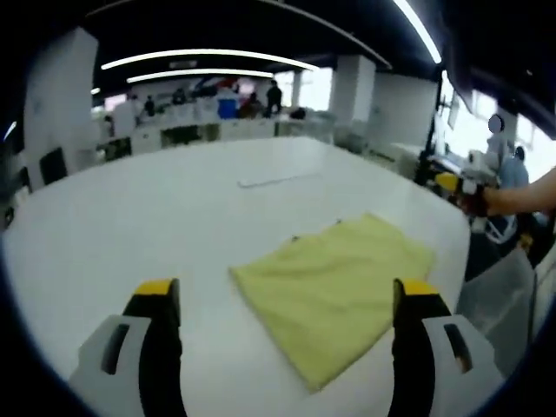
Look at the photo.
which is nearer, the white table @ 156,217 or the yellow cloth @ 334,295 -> yellow cloth
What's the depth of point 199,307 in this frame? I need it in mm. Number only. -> 196
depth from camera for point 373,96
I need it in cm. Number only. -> 432.0
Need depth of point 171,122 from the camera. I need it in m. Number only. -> 1.802
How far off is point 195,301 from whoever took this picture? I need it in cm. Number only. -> 20.2
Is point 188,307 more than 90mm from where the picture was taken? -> Yes.
